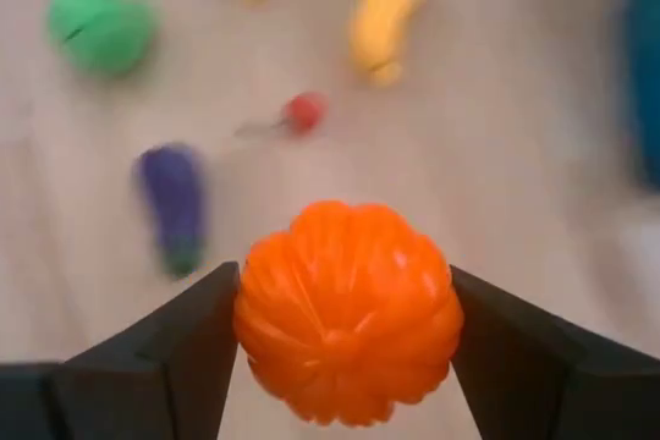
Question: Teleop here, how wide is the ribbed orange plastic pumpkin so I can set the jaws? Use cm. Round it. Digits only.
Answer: 5

